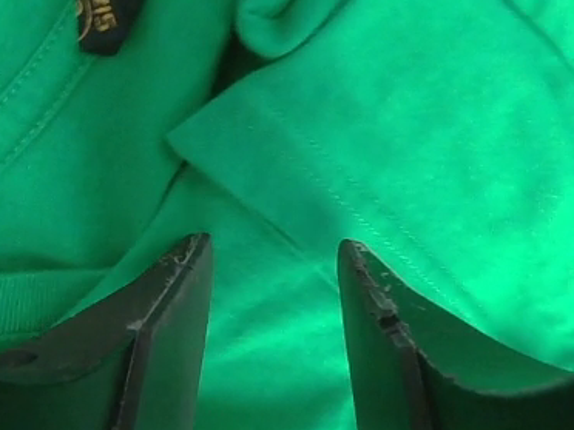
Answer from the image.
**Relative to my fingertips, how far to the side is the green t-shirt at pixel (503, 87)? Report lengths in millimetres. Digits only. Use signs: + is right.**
+62

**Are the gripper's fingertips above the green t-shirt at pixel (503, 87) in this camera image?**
no

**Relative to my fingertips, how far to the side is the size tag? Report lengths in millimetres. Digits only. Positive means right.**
-32

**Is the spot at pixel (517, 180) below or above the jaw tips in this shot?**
above

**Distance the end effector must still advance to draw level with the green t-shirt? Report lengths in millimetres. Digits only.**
43

